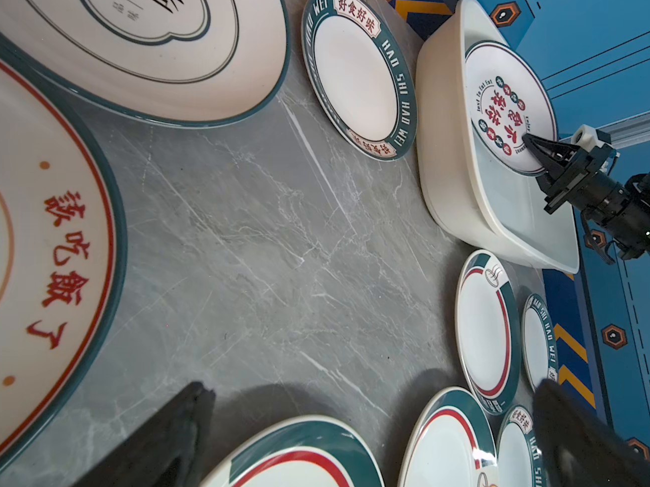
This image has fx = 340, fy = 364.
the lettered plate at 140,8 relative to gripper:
left 14.7 centimetres, up 9.9 centimetres and forward 18.9 centimetres
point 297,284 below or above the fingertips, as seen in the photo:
above
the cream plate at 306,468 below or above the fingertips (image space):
below
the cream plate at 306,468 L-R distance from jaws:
left 4.5 centimetres
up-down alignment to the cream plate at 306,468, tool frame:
down 17.4 centimetres
